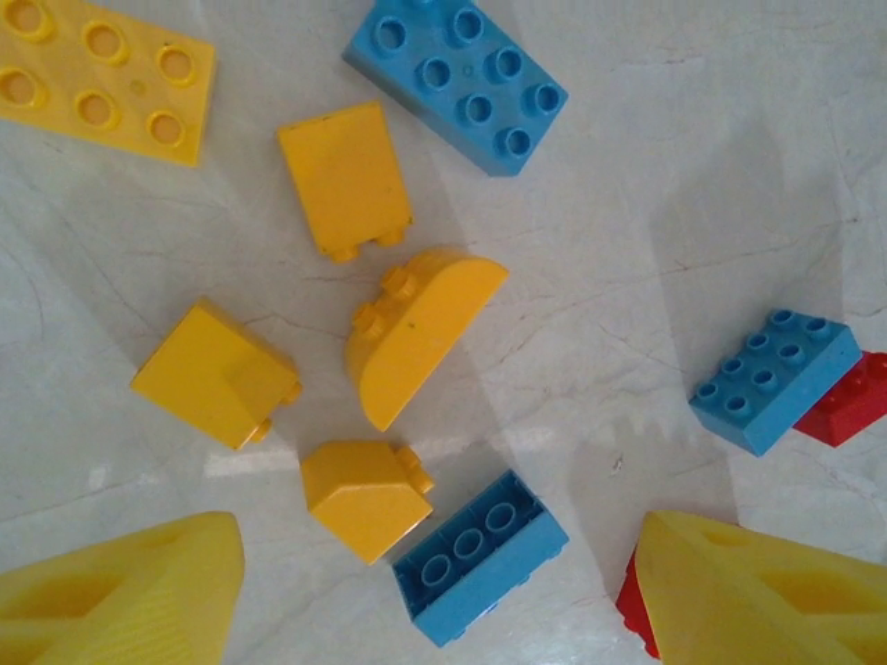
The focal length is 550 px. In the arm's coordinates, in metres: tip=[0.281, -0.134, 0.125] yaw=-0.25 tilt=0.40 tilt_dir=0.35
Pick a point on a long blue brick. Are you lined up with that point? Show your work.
Long blue brick: at (459, 76)
Where the gripper would land: (347, 387)
Gap right in the image ≈ 0.036 m
Gap up in the image ≈ 0.092 m
Image right, in the arm's axes = (cos(yaw), sin(yaw)) = (cos(-0.25), sin(-0.25)) = (0.969, -0.247)
Image up, in the arm's axes = (-sin(yaw), cos(yaw)) = (0.247, 0.969)
Move = gap right * image right + gap up * image up = 0.036 * (0.969, -0.247) + 0.092 * (0.247, 0.969) = (0.058, 0.080) m
Target = tip + move = (0.281, -0.134) + (0.058, 0.080) = (0.339, -0.054) m
Distance to move = sqrt(0.058^2 + 0.080^2) = 0.099 m
Lined up (within 0.02 m)? 0.099 >= 0.02, so no
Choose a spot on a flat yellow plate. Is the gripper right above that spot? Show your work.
Flat yellow plate: at (97, 76)
Where the gripper would land: (347, 387)
Gap right in the image ≈ -0.058 m
Gap up in the image ≈ 0.087 m
Image right, in the arm's axes = (cos(yaw), sin(yaw)) = (cos(-0.25), sin(-0.25)) = (0.969, -0.247)
Image up, in the arm's axes = (-sin(yaw), cos(yaw)) = (0.247, 0.969)
Move = gap right * image right + gap up * image up = -0.058 * (0.969, -0.247) + 0.087 * (0.247, 0.969) = (-0.035, 0.099) m
Target = tip + move = (0.281, -0.134) + (-0.035, 0.099) = (0.246, -0.035) m
Distance to move = sqrt((-0.035)^2 + 0.099^2) = 0.105 m
Lined up (within 0.02 m)? 0.105 >= 0.02, so no
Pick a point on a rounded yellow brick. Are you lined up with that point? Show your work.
Rounded yellow brick: at (416, 333)
Where the gripper would land: (347, 387)
Gap right in the image ≈ 0.019 m
Gap up in the image ≈ 0.017 m
Image right, in the arm's axes = (cos(yaw), sin(yaw)) = (cos(-0.25), sin(-0.25)) = (0.969, -0.247)
Image up, in the arm's axes = (-sin(yaw), cos(yaw)) = (0.247, 0.969)
Move = gap right * image right + gap up * image up = 0.019 * (0.969, -0.247) + 0.017 * (0.247, 0.969) = (0.023, 0.012) m
Target = tip + move = (0.281, -0.134) + (0.023, 0.012) = (0.304, -0.122) m
Distance to move = sqrt(0.023^2 + 0.012^2) = 0.026 m
Lined up (within 0.02 m)? 0.026 >= 0.02, so no
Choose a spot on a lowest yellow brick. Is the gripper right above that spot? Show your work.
Lowest yellow brick: at (363, 492)
Where the gripper would land: (347, 387)
Gap right in the image ≈ 0.002 m
Gap up in the image ≈ -0.033 m
Image right, in the arm's axes = (cos(yaw), sin(yaw)) = (cos(-0.25), sin(-0.25)) = (0.969, -0.247)
Image up, in the arm's axes = (-sin(yaw), cos(yaw)) = (0.247, 0.969)
Move = gap right * image right + gap up * image up = 0.002 * (0.969, -0.247) + (-0.033) * (0.247, 0.969) = (-0.006, -0.032) m
Target = tip + move = (0.281, -0.134) + (-0.006, -0.032) = (0.275, -0.166) m
Distance to move = sqrt((-0.006)^2 + (-0.032)^2) = 0.033 m
Lined up (within 0.02 m)? 0.033 >= 0.02, so no
